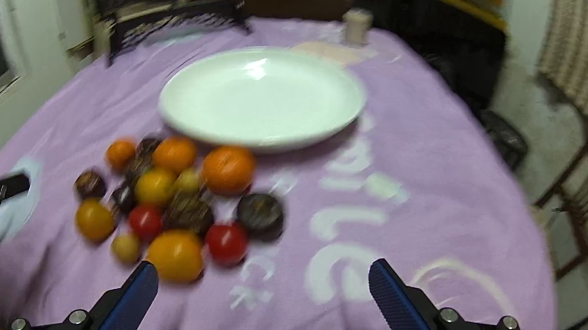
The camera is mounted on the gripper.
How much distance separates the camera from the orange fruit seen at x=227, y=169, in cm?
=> 20.7 cm
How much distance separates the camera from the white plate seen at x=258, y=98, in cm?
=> 32.3 cm
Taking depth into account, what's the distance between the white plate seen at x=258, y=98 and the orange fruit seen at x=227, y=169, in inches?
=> 6.2 in
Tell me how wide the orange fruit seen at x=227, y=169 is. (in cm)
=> 4.5 cm
